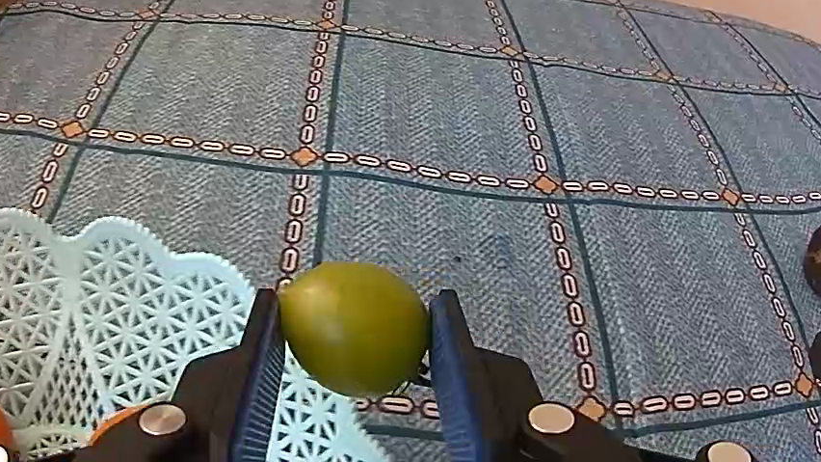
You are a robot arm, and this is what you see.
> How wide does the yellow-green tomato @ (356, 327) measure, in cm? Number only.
2.6
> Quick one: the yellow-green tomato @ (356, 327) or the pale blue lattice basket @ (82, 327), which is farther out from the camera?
pale blue lattice basket
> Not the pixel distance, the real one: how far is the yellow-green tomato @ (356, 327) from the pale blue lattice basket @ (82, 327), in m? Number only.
0.131
